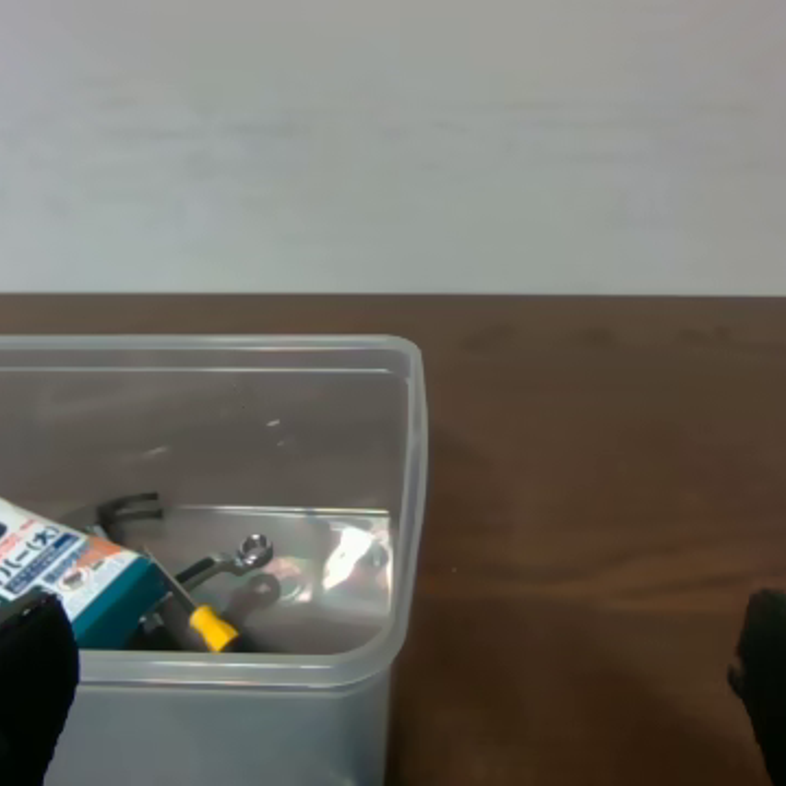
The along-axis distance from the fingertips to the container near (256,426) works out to twenty-five centimetres.
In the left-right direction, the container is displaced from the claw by seven centimetres left.
